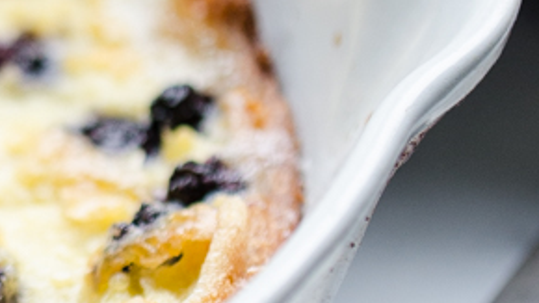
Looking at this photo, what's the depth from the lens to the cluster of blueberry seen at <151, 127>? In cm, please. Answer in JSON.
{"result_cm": 43.7}
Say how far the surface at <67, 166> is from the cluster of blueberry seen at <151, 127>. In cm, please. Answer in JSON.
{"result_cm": 1.9}
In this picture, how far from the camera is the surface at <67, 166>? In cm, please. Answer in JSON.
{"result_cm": 42.9}
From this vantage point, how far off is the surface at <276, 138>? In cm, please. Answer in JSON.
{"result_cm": 43.4}
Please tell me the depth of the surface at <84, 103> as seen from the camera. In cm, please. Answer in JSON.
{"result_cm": 44.8}
